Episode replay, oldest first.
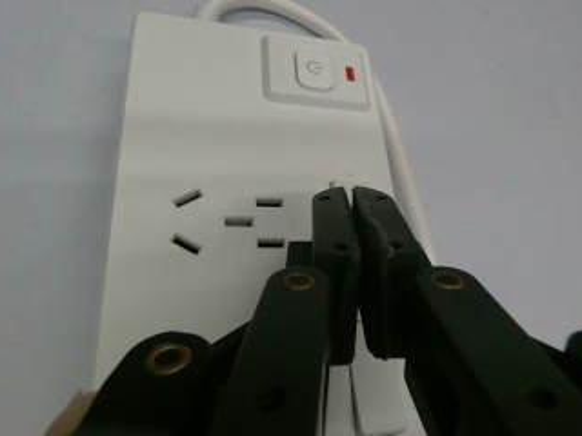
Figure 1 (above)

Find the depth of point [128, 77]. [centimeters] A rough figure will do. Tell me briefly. The camera is separated from point [128, 77] by 13 cm.
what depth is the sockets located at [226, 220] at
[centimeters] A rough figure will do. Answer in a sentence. From where the picture was taken, the sockets located at [226, 220] are about 12 cm away.
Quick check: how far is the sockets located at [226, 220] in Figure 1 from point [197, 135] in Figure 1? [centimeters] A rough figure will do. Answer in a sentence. The direct distance between the sockets located at [226, 220] in Figure 1 and point [197, 135] in Figure 1 works out to 3 cm.
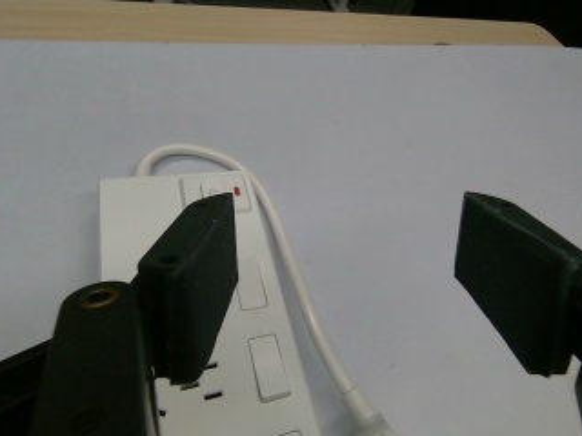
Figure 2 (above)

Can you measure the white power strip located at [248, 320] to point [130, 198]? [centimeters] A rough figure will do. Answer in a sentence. A straight line from the white power strip located at [248, 320] to point [130, 198] would be 10 cm long.
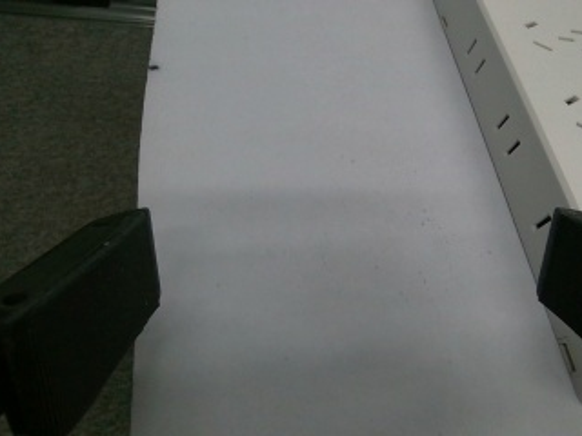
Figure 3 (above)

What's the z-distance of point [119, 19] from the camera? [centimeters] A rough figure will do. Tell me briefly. The range from the camera to point [119, 19] is 112 cm.
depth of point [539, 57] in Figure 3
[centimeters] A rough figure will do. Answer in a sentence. From the lens, point [539, 57] in Figure 3 is about 15 cm away.
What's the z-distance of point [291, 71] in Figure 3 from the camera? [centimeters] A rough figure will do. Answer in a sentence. The camera is separated from point [291, 71] in Figure 3 by 16 cm.
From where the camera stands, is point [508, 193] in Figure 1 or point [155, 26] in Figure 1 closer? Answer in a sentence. Of point [508, 193] in Figure 1 and point [155, 26] in Figure 1, the lower depth value goes to point [155, 26] in Figure 1.
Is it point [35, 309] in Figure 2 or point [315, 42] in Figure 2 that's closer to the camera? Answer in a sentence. Point [35, 309] in Figure 2 and point [315, 42] in Figure 2 differ in depth, and the closer of them is point [35, 309] in Figure 2.
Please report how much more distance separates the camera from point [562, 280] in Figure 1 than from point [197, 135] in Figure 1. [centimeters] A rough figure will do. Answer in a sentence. The range offset of point [562, 280] in Figure 1 beyond point [197, 135] in Figure 1 is 4 cm.
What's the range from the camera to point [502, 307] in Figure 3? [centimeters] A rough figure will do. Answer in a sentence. The camera sees point [502, 307] in Figure 3 at a depth of 12 cm.
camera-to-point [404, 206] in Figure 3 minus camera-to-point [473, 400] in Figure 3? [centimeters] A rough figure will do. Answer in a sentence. Depth-wise, point [404, 206] in Figure 3 exceeds point [473, 400] in Figure 3 by 3 cm.
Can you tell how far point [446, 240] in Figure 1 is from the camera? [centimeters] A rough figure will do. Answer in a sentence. Point [446, 240] in Figure 1 appears at a camera distance of 16 cm.
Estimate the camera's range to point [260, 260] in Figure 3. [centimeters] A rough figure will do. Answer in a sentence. The camera sees point [260, 260] in Figure 3 at a depth of 12 cm.
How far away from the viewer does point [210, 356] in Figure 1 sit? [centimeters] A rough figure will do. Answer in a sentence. Looking through the camera, point [210, 356] in Figure 1 is about 6 cm away.
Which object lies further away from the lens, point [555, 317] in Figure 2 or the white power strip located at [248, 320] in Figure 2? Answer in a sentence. Of point [555, 317] in Figure 2 and the white power strip located at [248, 320] in Figure 2, the one farther from the camera is the white power strip located at [248, 320] in Figure 2.
